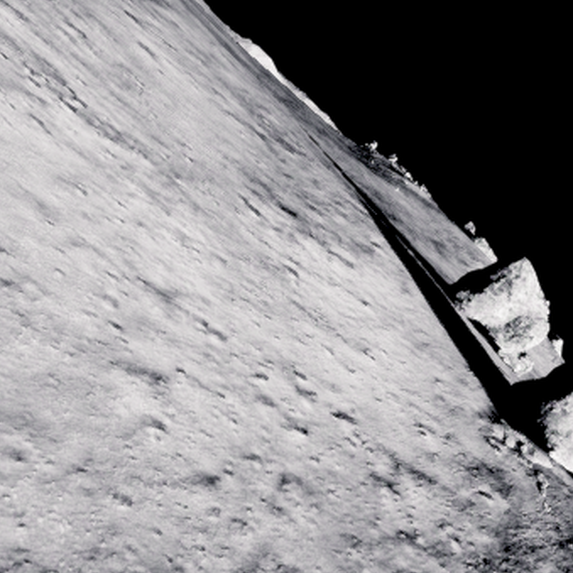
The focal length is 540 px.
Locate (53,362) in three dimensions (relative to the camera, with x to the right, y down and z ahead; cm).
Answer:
(-484, 161, 1134)

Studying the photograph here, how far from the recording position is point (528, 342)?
40035mm

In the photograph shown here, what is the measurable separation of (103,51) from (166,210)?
8.05m

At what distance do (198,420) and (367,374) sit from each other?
34.5ft

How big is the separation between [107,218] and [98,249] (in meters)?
1.44

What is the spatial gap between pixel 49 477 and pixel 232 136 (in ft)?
70.1

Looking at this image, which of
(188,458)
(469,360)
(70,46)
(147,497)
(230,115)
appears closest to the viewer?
(147,497)

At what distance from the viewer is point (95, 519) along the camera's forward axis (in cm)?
974

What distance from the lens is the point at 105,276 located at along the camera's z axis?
14191 mm

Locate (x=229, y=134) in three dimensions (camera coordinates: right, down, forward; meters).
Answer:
(-2.84, -7.56, 27.65)

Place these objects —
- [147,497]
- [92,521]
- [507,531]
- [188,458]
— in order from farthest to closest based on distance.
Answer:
[507,531] > [188,458] > [147,497] > [92,521]

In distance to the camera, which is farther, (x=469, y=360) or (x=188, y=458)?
(x=469, y=360)

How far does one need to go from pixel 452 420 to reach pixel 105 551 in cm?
1933

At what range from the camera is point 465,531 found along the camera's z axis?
19347 mm

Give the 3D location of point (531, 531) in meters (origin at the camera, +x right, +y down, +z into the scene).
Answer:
(10.66, 10.67, 22.64)

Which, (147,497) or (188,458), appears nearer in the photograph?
(147,497)

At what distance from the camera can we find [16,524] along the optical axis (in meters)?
8.63

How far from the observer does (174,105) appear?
2429 centimetres

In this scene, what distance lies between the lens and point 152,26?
29.0 meters

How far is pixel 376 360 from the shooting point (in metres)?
23.8

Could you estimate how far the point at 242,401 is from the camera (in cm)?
1535

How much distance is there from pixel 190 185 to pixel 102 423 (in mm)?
11749
